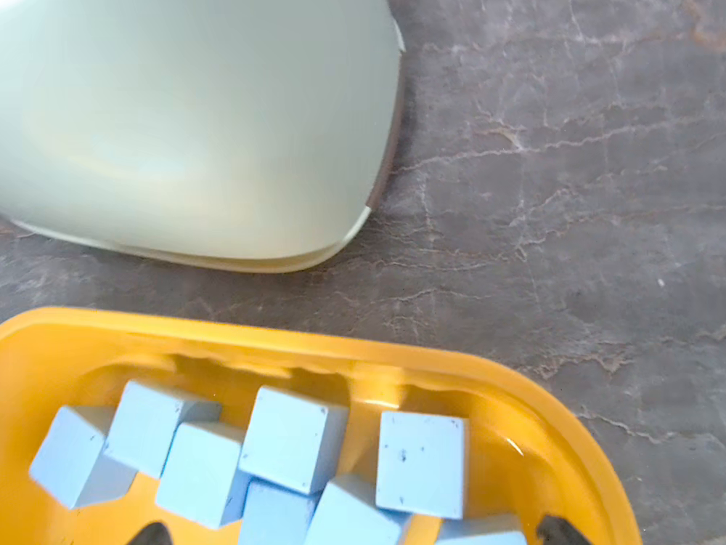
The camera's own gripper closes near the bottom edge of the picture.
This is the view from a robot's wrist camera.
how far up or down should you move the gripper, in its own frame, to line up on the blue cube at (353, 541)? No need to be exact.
down by 0.07 m
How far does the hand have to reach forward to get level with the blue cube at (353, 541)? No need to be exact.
0.05 m
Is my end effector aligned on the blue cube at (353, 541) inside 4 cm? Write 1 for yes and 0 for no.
0
